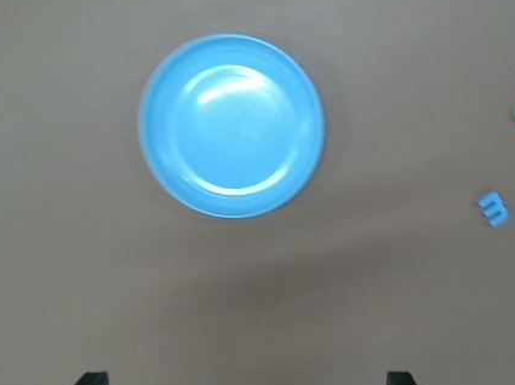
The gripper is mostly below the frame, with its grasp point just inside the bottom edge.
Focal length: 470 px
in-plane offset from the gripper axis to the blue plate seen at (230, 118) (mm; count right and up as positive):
(-44, 127)
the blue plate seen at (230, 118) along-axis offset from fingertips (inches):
14.6
